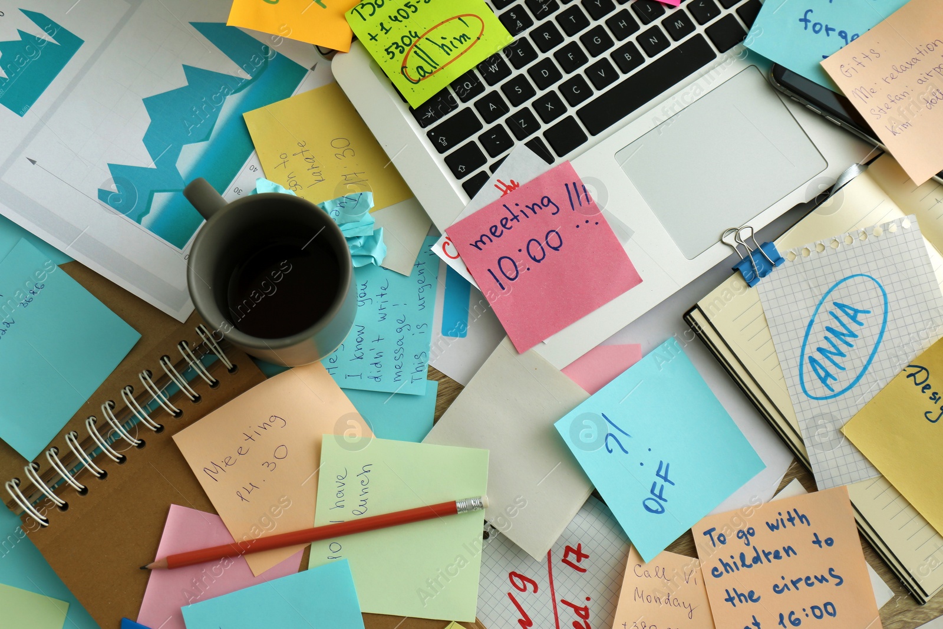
what is distance of the spot at pixel (x=507, y=282) to the camera
=> Estimated at 36.9 cm.
the depth at the red pencil?
=> About 35.8 cm from the camera.
I want to know how far the yellow-green sticky note at pixel (x=411, y=548) is from the camera.
=> Approximately 36.2 cm.
Distance of the beige sticky note at pixel (x=270, y=454) from camera < 15 cm? (Y/N)
=> N
